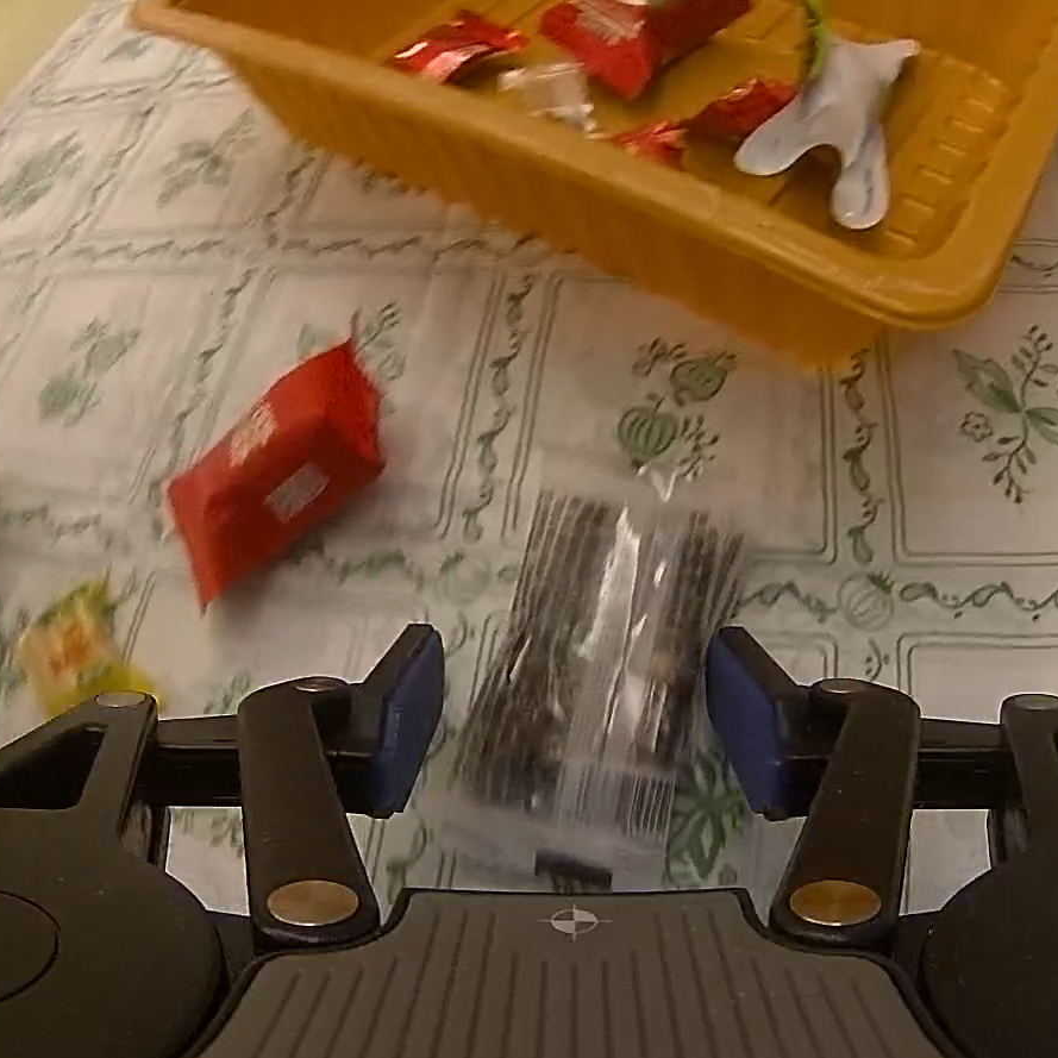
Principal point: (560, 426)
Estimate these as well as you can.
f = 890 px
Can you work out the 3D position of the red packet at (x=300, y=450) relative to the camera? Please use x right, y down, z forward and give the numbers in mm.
(-58, 4, 183)
